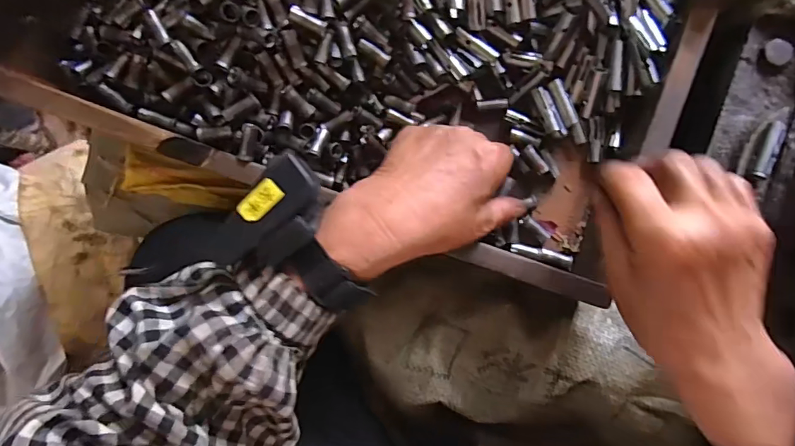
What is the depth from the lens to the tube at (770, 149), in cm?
32.8
